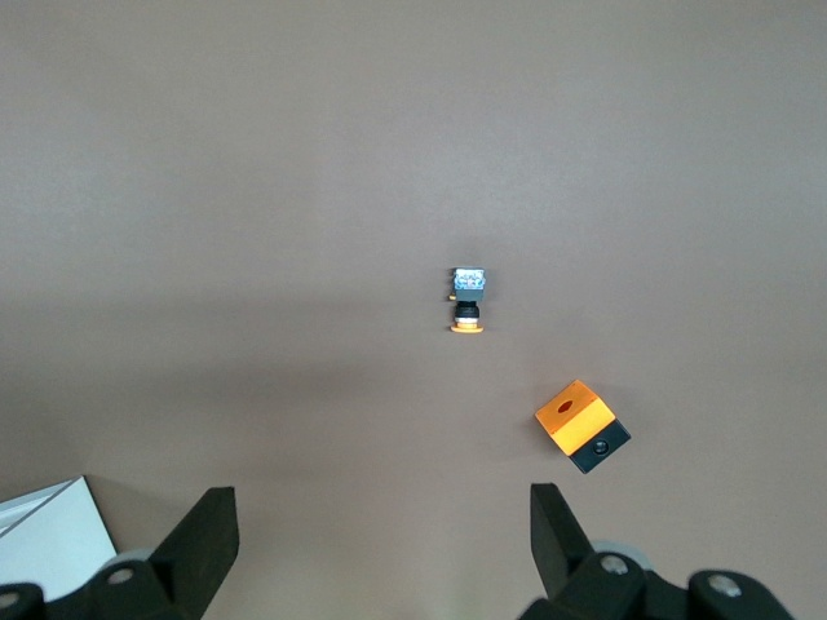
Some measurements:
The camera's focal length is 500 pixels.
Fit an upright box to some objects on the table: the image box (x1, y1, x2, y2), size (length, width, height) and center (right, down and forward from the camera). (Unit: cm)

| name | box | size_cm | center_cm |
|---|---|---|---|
| orange and black block | [535, 380, 631, 473] | [7.3, 7.1, 7.8] | [20.0, 13.6, 60.5] |
| small toy figure | [450, 267, 486, 333] | [7.5, 3.4, 2.8] | [6.4, -1.2, 60.4] |

